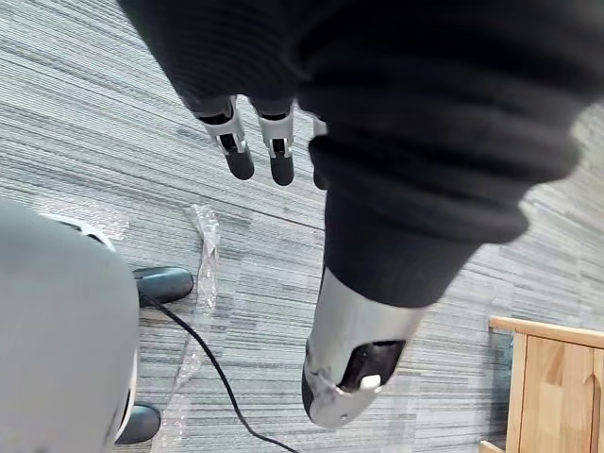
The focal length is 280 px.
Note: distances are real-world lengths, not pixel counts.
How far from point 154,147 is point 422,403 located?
0.946 meters

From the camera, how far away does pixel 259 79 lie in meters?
0.067

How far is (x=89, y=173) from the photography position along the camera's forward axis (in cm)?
50.4

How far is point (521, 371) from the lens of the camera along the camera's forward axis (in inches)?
32.12

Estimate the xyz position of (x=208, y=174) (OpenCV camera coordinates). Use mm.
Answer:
(-211, -128, 592)

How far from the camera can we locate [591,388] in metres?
0.674

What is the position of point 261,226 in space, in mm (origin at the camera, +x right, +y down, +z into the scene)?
(-107, -20, 639)

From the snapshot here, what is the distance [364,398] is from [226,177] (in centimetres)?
60.0

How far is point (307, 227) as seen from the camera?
68.9cm

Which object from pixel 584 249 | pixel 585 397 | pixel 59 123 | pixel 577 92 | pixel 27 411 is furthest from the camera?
pixel 584 249

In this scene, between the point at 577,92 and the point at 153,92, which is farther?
the point at 153,92

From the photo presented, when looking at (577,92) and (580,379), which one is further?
(580,379)

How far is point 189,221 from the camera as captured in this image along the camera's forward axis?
0.570 meters

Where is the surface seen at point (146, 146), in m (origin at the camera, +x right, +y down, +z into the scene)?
(-0.312, -0.171, 0.546)

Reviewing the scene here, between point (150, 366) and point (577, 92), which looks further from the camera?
point (150, 366)

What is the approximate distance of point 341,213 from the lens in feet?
0.149

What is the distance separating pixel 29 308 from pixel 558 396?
3.450ft

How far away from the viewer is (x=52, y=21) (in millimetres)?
490

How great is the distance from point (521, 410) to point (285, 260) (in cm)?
79.6

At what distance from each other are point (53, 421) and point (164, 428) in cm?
52.0

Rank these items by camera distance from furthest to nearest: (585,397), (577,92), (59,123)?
(585,397) > (59,123) > (577,92)

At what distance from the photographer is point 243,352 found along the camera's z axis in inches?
23.86

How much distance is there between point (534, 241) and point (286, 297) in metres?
1.063
